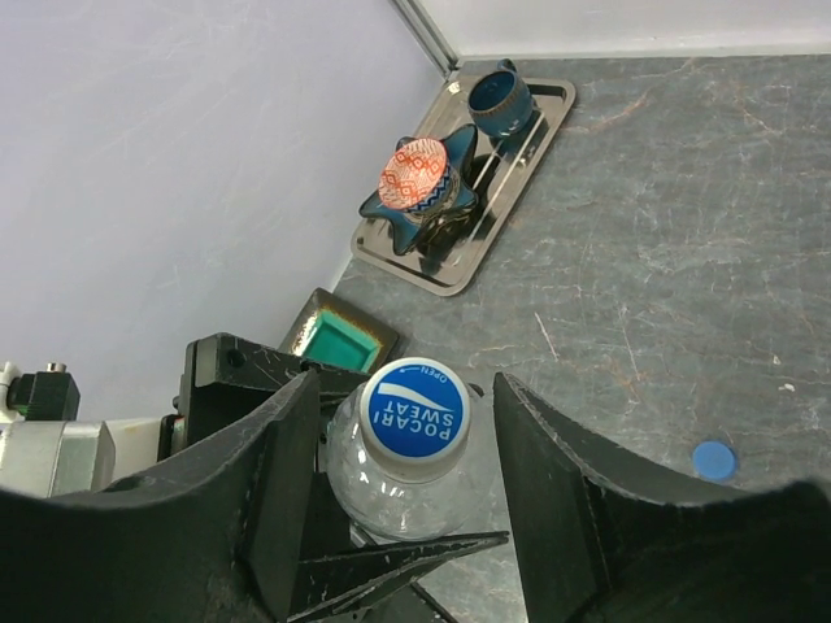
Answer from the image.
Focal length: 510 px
What's the distance from the claw tips to the bottle?
Options: 11 mm | 23 mm | 2 mm | 5 mm
=> 23 mm
fingers to the blue cap at (x=413, y=401) how far
=> 17 mm
